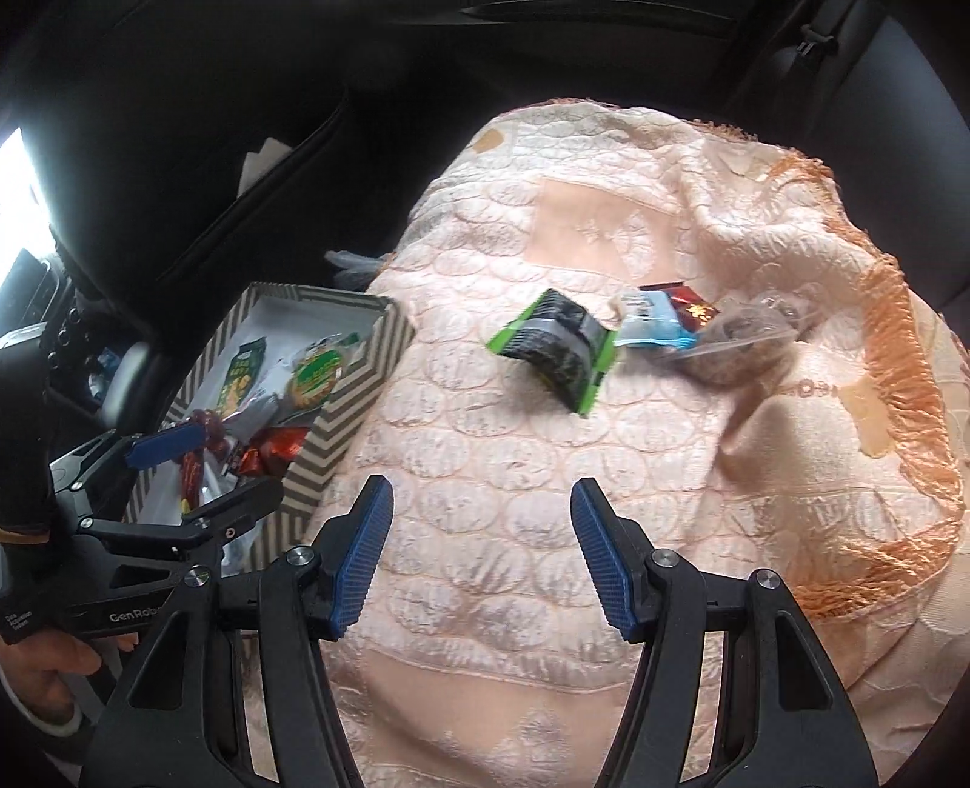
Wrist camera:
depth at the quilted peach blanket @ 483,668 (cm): 14.4
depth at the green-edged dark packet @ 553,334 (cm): 19.1
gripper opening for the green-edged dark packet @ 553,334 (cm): 6.1
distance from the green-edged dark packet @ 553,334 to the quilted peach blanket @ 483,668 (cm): 17.4
